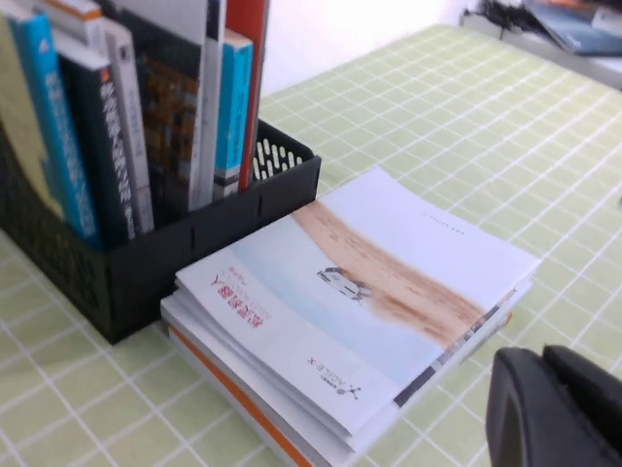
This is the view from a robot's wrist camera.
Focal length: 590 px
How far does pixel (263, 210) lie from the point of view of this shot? 0.556 m
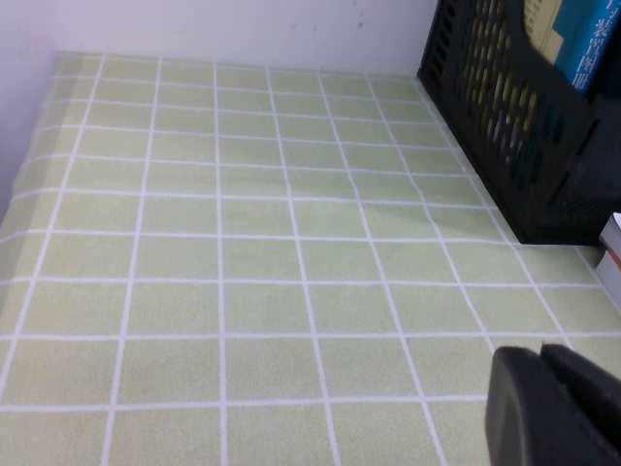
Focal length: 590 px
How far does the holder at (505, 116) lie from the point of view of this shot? 0.421 m
